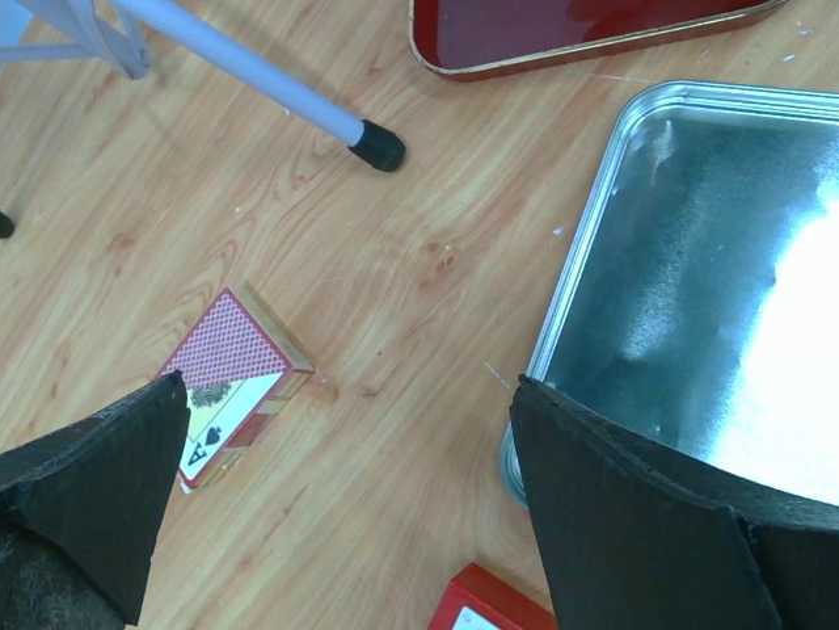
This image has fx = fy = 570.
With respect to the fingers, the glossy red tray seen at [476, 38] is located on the right.
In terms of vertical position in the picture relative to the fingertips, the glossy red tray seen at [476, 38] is further up.
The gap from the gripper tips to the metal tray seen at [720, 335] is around 15.8 cm.
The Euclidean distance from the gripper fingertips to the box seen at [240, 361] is 15.6 cm.
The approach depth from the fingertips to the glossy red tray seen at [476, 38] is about 20.4 cm.
